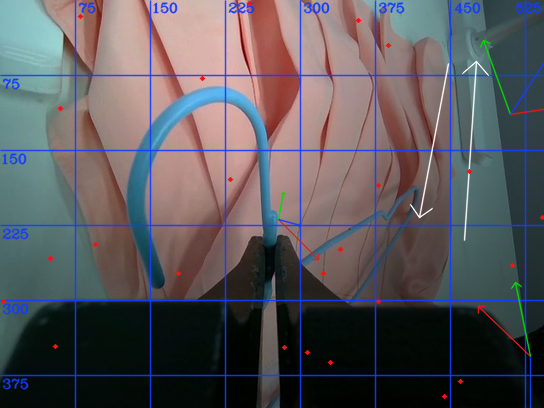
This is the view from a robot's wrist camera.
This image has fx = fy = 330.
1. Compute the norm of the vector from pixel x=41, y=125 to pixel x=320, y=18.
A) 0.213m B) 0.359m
A
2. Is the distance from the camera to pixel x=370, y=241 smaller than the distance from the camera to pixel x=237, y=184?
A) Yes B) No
B
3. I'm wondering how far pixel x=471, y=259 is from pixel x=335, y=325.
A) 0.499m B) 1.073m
A
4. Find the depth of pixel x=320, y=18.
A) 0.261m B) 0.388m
A
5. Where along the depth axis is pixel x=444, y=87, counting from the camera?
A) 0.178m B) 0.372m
B
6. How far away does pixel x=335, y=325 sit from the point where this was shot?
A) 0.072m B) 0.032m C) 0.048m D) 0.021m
B
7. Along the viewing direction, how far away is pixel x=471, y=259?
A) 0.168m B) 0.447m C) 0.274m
B
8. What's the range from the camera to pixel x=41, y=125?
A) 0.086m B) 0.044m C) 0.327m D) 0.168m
D
